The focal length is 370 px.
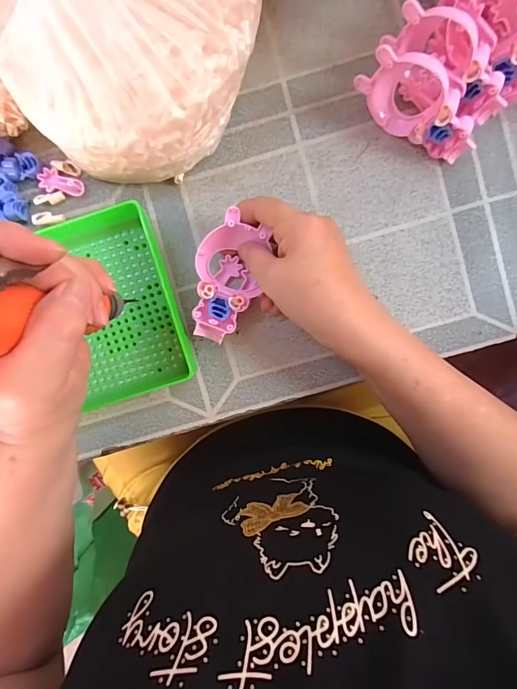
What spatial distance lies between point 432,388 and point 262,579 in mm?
166

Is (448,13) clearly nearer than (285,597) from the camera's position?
No

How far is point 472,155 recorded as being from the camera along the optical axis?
310 mm

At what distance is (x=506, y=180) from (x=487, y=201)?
25 mm

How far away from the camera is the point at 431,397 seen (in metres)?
0.260

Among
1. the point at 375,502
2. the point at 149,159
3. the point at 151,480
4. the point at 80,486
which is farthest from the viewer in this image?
the point at 80,486

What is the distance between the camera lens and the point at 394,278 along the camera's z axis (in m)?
0.320

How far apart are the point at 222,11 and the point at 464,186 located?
0.228 meters

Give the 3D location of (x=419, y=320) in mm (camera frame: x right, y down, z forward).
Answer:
(140, -21, 322)

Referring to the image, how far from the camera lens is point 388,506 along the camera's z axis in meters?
0.214

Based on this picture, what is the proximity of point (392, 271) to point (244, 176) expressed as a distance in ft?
0.504

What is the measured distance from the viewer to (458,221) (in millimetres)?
316

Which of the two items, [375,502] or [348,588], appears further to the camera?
[375,502]

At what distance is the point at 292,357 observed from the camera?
0.326 metres

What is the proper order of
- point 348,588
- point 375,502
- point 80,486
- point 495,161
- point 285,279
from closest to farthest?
1. point 348,588
2. point 375,502
3. point 285,279
4. point 495,161
5. point 80,486

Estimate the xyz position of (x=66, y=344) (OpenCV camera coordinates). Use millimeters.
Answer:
(-84, 0, 162)

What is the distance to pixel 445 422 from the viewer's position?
26.5cm

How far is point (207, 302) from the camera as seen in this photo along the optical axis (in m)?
0.299

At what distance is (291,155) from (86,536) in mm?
527

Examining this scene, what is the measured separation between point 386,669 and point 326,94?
0.382 metres

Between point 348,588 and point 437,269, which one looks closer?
point 348,588

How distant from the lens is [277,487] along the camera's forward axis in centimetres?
26.3

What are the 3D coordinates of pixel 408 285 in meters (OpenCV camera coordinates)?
(0.130, -0.051, 0.320)
